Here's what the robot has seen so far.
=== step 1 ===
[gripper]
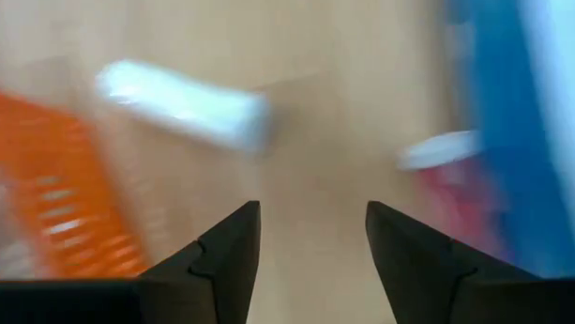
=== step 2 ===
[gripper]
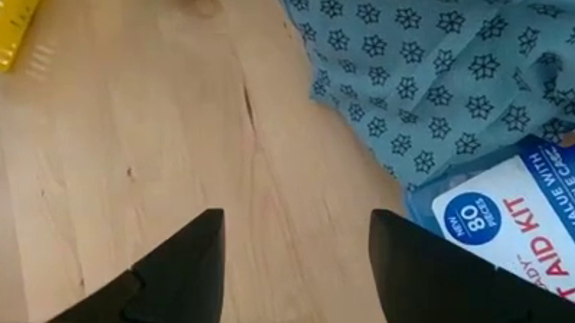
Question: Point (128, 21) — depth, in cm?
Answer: 31.7

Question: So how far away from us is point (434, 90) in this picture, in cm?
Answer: 18.3

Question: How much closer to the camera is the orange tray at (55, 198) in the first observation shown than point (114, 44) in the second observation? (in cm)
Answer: 18.6

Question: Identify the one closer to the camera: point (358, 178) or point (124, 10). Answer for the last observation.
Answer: point (358, 178)

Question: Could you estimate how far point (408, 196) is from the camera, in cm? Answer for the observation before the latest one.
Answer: 13.7

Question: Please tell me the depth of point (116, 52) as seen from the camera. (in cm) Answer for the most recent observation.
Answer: 31.5

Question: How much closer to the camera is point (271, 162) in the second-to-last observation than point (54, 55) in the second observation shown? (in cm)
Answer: 18.1

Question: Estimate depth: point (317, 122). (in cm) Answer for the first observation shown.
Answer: 14.3

